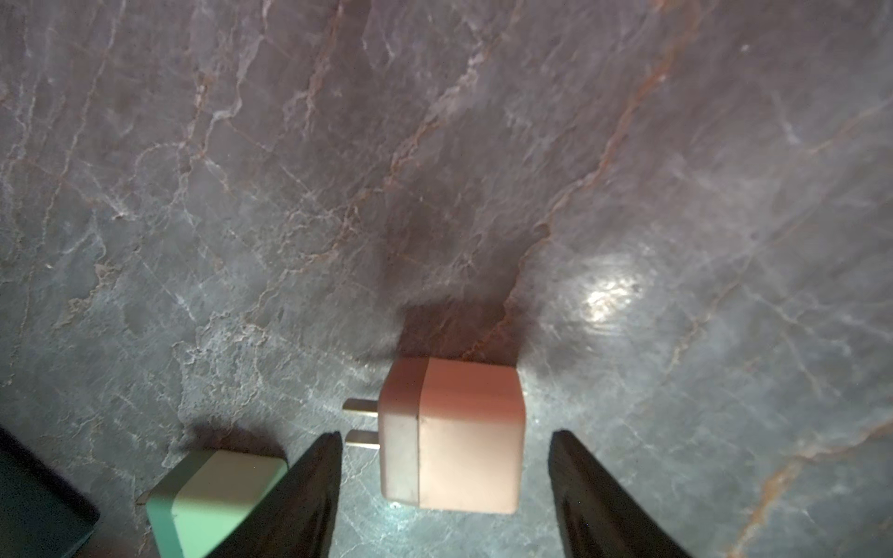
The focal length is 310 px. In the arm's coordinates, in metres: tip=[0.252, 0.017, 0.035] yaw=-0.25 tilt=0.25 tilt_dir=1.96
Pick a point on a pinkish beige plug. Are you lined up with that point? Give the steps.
Pinkish beige plug: pixel (468, 426)
Where the gripper would land: (443, 449)
Error right in the picture ≈ 0.007 m
Error up in the picture ≈ 0.008 m
Picture right, in the arm's axes = (cos(yaw), sin(yaw)) = (cos(-0.25), sin(-0.25)) = (0.969, -0.247)
Picture up, in the arm's axes = (-sin(yaw), cos(yaw)) = (0.247, 0.969)
Move = error right · picture right + error up · picture up = 0.007 · (0.969, -0.247) + 0.008 · (0.247, 0.969) = (0.009, 0.006) m
New position = tip + move = (0.252, 0.017) + (0.009, 0.006) = (0.261, 0.023) m
Length of the move = √(0.009² + 0.006²) = 0.011 m
Lined up (within 0.02 m)? 0.011 < 0.02, so yes
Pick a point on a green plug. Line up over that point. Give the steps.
Green plug: pixel (212, 497)
Where the gripper would land: (443, 449)
Error right in the picture ≈ -0.092 m
Error up in the picture ≈ -0.037 m
Picture right, in the arm's axes = (cos(yaw), sin(yaw)) = (cos(-0.25), sin(-0.25)) = (0.969, -0.247)
Picture up, in the arm's axes = (-sin(yaw), cos(yaw)) = (0.247, 0.969)
Move = error right · picture right + error up · picture up = -0.092 · (0.969, -0.247) + (-0.037) · (0.247, 0.969) = (-0.098, -0.013) m
New position = tip + move = (0.252, 0.017) + (-0.098, -0.013) = (0.154, 0.004) m
Length of the move = √((-0.098)² + (-0.013)²) = 0.099 m
Lined up before the move (within 0.02 m)? 0.099 ≥ 0.02, so no
